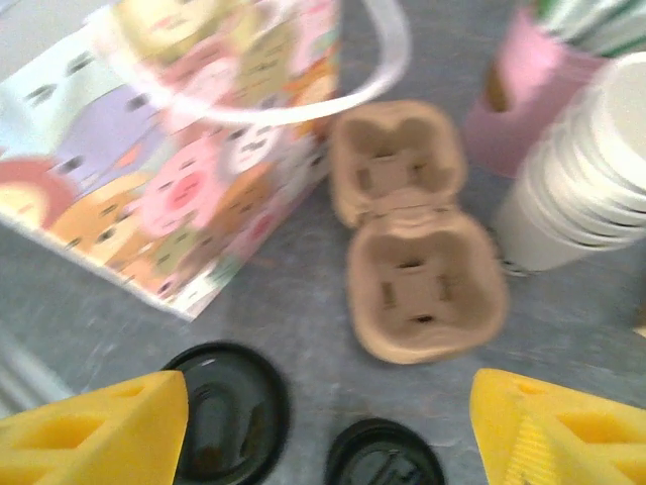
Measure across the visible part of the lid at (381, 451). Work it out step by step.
True size ≈ 7.3 cm
Edge pixels: (330, 451), (431, 451)
Size in the image = 431 - 330 = 101 px
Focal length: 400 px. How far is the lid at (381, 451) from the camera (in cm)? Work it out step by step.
Distance from the camera = focal length * true size / size in the image = 400 * 7.3 / 101 = 28.9 cm
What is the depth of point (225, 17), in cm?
17.5
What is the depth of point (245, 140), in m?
0.249
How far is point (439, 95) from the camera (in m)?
0.454
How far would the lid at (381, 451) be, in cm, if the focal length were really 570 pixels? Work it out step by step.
Distance from the camera = focal length * true size / size in the image = 570 * 7.3 / 101 = 41.2 cm
